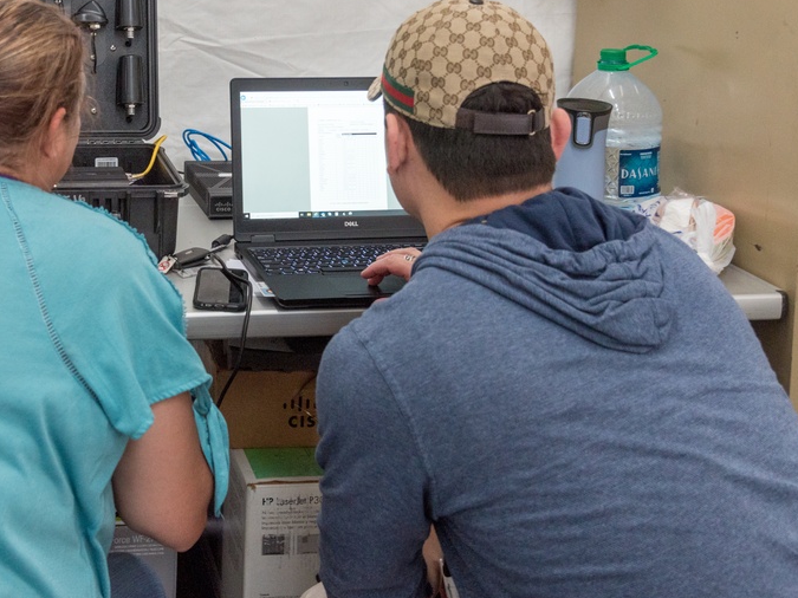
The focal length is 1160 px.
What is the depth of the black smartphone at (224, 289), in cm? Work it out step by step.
Opposite edges: (194, 286), (249, 286)
True size across the view ≈ 6.9 cm
Apparent size = 249 − 194 = 55 px
Depth = focal length × true size ÷ apparent size = 1160 × 6.9 ÷ 55 = 145.5 cm
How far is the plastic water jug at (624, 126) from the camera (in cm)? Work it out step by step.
Opposite edges: (610, 48), (623, 205)
True size across the view ≈ 25.6 cm
Apparent size = √((623 − 610)² + (205 − 48)²) = 158 px
Depth = focal length × true size ÷ apparent size = 1160 × 25.6 ÷ 158 = 187.9 cm
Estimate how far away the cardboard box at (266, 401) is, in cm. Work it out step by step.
Opposite edges: (199, 353), (321, 353)
True size across the view ≈ 18.3 cm
Apparent size = 321 − 199 = 122 px
Depth = focal length × true size ÷ apparent size = 1160 × 18.3 ÷ 122 = 174.0 cm
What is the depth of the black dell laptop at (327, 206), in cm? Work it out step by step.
Opposite edges: (327, 77), (327, 306)
True size across the view ≈ 33.8 cm
Apparent size = 306 − 77 = 229 px
Depth = focal length × true size ÷ apparent size = 1160 × 33.8 ÷ 229 = 171.2 cm
